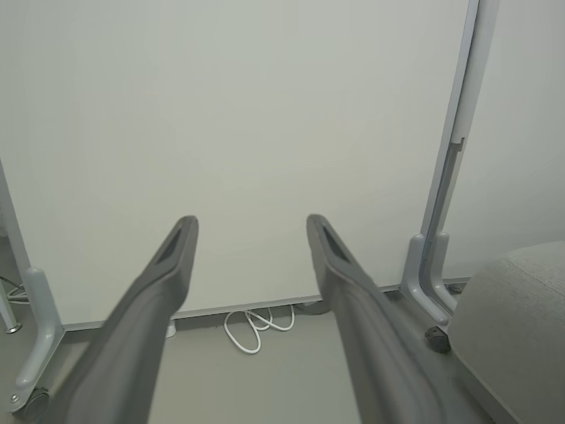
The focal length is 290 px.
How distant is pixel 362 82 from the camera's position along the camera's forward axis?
0.617 metres

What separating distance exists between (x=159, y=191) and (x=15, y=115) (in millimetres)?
292

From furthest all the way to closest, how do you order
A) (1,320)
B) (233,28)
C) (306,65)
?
(1,320)
(306,65)
(233,28)

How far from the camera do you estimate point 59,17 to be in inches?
17.26

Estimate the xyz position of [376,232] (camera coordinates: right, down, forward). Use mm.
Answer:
(250, 54, 785)

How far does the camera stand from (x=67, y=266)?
0.609 m

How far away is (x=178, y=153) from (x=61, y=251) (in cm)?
34.3

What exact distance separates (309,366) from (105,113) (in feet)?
2.332

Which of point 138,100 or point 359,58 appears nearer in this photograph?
point 138,100

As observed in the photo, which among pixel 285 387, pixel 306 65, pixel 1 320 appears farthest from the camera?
pixel 1 320

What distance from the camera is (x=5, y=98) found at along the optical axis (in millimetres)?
460

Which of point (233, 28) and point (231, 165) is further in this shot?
point (231, 165)

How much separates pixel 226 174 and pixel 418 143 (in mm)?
465

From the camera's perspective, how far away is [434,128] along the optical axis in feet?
2.316

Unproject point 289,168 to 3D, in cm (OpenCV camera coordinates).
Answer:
(1.7, -9.9, 65.2)

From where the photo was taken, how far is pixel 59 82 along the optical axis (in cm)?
47.4

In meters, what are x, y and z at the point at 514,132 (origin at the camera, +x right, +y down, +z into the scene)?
(0.600, -0.207, 0.762)

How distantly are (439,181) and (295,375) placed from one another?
23.75 inches

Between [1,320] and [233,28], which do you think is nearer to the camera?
[233,28]

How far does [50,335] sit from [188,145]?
1.807ft

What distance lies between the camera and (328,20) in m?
0.552

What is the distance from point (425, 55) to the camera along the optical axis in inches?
24.77

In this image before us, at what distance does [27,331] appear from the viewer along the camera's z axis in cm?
72.7
